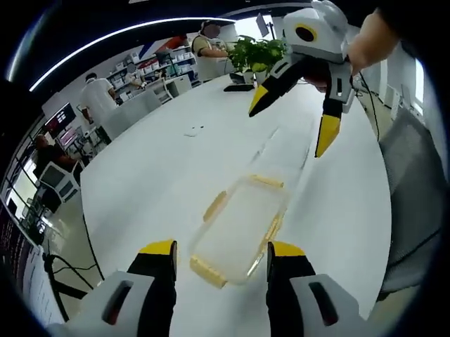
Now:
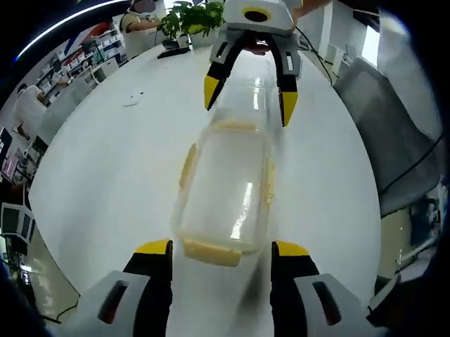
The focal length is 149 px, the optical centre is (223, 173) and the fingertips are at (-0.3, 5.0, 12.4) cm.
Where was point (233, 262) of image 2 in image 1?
[219, 286]
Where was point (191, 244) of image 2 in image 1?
[195, 261]
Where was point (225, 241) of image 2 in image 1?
[219, 267]
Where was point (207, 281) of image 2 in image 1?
[205, 295]
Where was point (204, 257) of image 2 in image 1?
[202, 274]
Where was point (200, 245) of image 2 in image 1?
[200, 263]
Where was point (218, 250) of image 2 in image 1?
[211, 272]
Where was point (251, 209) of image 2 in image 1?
[250, 252]
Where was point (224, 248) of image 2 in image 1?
[215, 272]
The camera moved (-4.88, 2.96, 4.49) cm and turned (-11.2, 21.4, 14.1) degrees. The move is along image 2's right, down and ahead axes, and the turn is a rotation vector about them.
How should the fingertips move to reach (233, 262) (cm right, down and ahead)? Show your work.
Match in image 1: (219, 286)
Lens distortion: too large to triangulate
Estimated depth ≈ 13.8 cm
Right of the camera ≈ 1.1 cm
Down from the camera ≈ 9.5 cm
Offset = (right, down, depth) − fingertips = (1.1, 9.5, 13.8) − (-0.3, 5.0, 12.4) = (1.4, 4.5, 1.4) cm
Is that point where the fingertips would close? no
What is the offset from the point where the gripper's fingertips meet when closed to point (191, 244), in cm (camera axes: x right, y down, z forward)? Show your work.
Match in image 1: (195, 261)
Lens distortion: too large to triangulate
Estimated depth ≈ 14.6 cm
Right of the camera ≈ -3.4 cm
Down from the camera ≈ 7.7 cm
Offset = (right, down, depth) − fingertips = (-3.4, 7.7, 14.6) − (-0.3, 5.0, 12.4) = (-3.1, 2.7, 2.2) cm
Is that point where the fingertips would close? no
